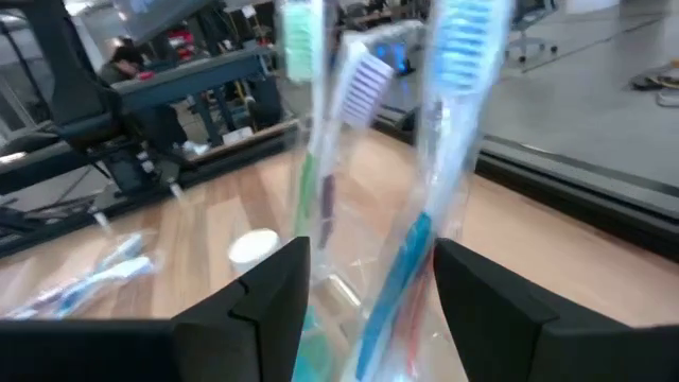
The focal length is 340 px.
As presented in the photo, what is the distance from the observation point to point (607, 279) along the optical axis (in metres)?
0.20

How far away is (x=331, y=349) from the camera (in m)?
0.21

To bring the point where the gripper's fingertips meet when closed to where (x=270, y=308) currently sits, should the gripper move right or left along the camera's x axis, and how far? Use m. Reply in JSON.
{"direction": "left", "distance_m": 0.024}

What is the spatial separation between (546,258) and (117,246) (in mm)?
445

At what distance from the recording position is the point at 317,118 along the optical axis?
0.504ft

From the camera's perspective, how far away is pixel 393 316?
112 mm

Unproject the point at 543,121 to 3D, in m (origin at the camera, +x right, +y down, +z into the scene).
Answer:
(1.465, -0.508, 2.454)

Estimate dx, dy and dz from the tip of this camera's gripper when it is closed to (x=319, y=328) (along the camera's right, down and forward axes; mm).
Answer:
(-23, 70, 114)

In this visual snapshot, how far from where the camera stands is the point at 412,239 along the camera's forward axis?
10.7 cm

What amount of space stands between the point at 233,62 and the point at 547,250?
923 mm

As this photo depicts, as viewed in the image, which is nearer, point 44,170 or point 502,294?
point 502,294

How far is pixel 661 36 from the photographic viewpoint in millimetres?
3335

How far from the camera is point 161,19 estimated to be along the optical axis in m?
0.95

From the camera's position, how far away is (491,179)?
12.86 inches

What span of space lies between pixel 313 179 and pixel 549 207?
0.677ft

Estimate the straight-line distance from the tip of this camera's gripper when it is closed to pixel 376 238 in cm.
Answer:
18.9

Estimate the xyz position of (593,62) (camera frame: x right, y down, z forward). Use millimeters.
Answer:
(2431, -1246, 3264)

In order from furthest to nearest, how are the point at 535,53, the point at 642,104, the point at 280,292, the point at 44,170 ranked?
the point at 535,53 > the point at 642,104 > the point at 44,170 > the point at 280,292

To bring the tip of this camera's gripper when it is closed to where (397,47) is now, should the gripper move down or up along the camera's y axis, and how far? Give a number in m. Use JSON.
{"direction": "up", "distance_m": 0.065}

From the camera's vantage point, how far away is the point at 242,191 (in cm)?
46.1

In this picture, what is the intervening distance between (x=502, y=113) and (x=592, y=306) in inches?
114.95

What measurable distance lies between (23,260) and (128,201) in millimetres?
140

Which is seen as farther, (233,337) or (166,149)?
(166,149)

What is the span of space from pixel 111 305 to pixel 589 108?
299.0 centimetres

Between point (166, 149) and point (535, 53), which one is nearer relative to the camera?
point (166, 149)

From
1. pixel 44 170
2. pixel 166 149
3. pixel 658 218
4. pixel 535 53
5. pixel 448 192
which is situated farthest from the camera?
pixel 535 53

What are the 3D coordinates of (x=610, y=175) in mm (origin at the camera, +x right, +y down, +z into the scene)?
(1361, -84, 1713)
